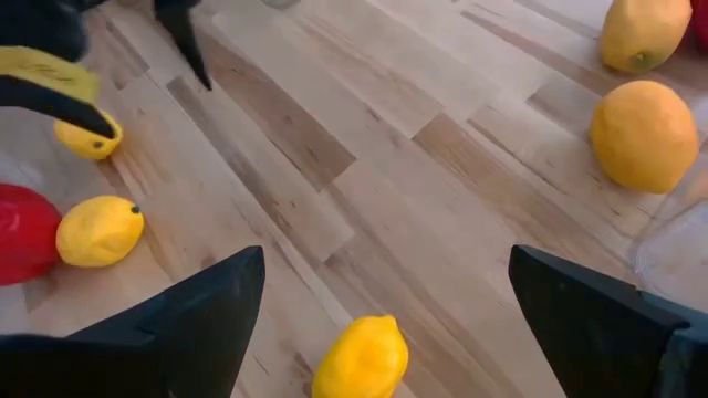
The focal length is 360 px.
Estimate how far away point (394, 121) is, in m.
0.320
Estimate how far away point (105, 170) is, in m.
0.361
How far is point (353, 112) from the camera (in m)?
0.333
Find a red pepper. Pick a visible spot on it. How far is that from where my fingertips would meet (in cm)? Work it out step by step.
Where the fingertips would meet: at (395, 262), depth ≈ 10.9 cm
Red pepper: at (30, 217), depth ≈ 28.3 cm
Ahead = object depth - fingertip depth = 28.3 - 10.9 = 17.4 cm
Right of the fingertips ≈ -27.2 cm
Down from the fingertips ≈ -0.6 cm
Distance = √(ahead² + right² + down²) = √(17.4² + (-27.2)² + (-0.6)²) = 32.3 cm
